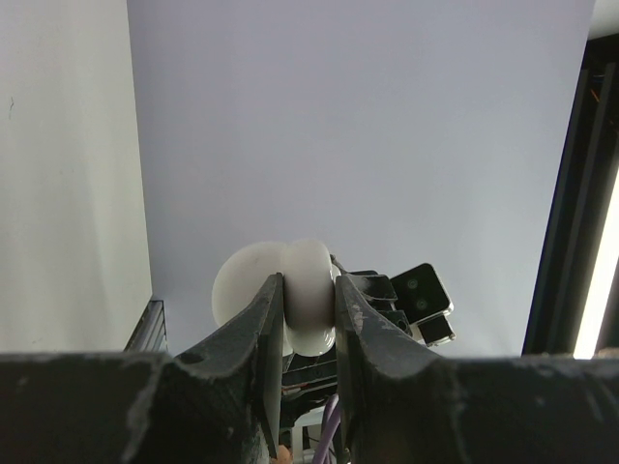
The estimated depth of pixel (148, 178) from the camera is 695 mm.
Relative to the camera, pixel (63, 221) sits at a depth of 345 mm.
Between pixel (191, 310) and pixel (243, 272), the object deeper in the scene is pixel (191, 310).
